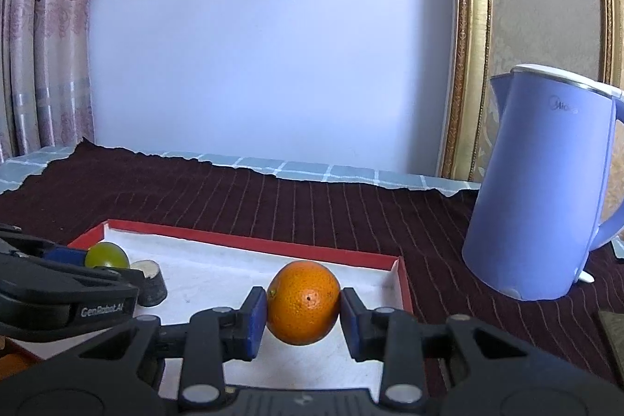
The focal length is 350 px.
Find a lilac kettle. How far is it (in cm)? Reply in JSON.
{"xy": [551, 190], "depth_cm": 26.2}
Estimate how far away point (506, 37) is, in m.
0.56
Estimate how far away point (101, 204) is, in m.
0.45
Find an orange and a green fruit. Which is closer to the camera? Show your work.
Orange: pixel (303, 302), depth ≈ 13.2 cm
Green fruit: pixel (107, 256), depth ≈ 19.6 cm
Comparison: 13.2 < 19.6
Answer: orange
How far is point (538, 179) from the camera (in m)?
0.27
